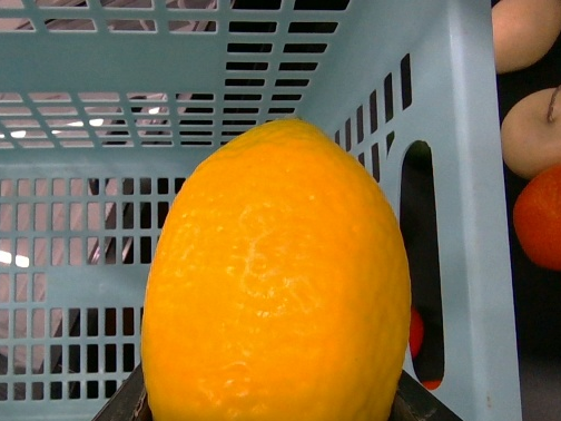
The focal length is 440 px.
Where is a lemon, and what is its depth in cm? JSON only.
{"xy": [277, 313], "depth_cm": 6.9}
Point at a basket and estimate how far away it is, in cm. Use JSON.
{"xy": [450, 223], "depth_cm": 17.6}
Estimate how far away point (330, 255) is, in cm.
7.1
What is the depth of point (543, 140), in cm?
38.6
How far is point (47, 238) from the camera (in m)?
0.345
